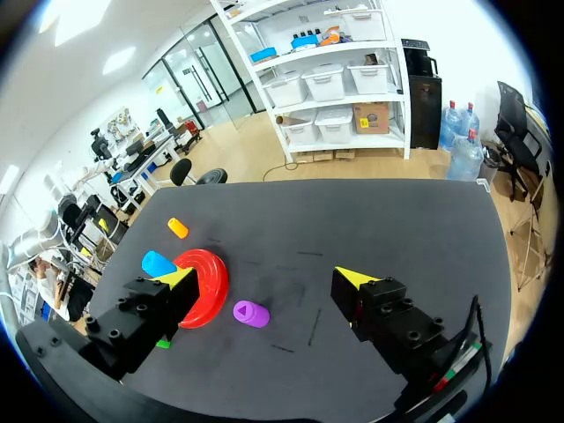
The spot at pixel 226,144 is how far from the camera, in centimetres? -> ~282.4 centimeters
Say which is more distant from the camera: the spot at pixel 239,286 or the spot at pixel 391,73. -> the spot at pixel 391,73
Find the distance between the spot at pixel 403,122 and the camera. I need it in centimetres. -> ~115.9 centimeters
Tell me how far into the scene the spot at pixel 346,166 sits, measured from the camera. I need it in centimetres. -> ~146.8 centimeters
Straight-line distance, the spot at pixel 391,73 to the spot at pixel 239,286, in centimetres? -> ~168.3 centimeters
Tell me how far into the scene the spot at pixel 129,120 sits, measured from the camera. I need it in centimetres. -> ~331.1 centimeters
